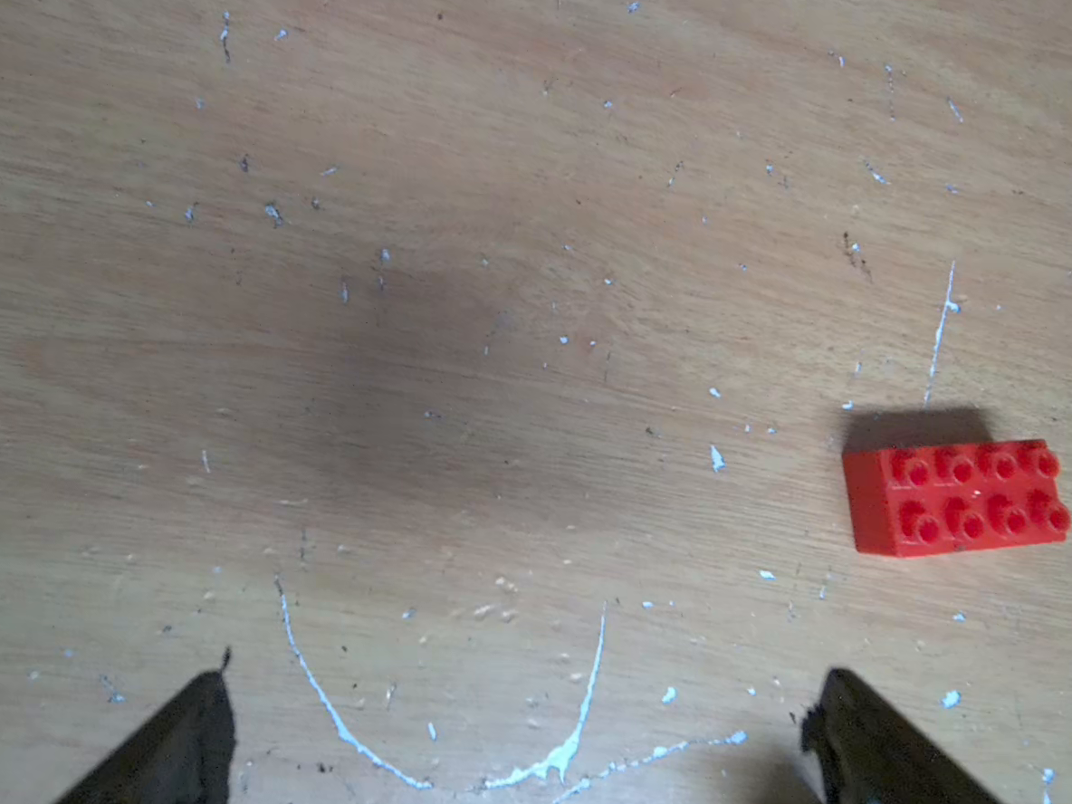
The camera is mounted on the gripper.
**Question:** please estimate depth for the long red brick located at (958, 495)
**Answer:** 7.8 inches

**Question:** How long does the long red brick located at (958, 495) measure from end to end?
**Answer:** 2.7 inches

